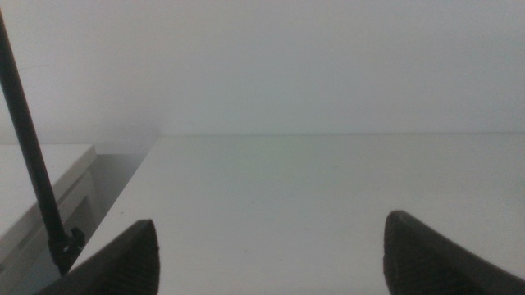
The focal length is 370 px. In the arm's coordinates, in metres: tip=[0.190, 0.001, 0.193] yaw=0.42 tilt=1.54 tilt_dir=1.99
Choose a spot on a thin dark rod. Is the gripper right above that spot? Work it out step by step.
Thin dark rod: at (33, 165)
Spot straight below the gripper: below the image
Gap right in the image ≈ -0.281 m
Gap up in the image ≈ 0.313 m
Image right, in the arm's axes = (cos(yaw), sin(yaw)) = (cos(0.42), sin(0.42)) = (0.913, 0.408)
Image up, in the arm's axes = (-sin(yaw), cos(yaw)) = (-0.408, 0.913)
Move = gap right × image right + gap up × image up = -0.281 × (0.913, 0.408) + 0.313 × (-0.408, 0.913) = (-0.384, 0.171) m
Target = tip + move = (0.190, 0.001) + (-0.384, 0.171) = (-0.194, 0.172) m
Length of the move = √((-0.384)² + 0.171²) = 0.420 m
Lined up (within 0.02 m)? 0.420 ≥ 0.02, so no
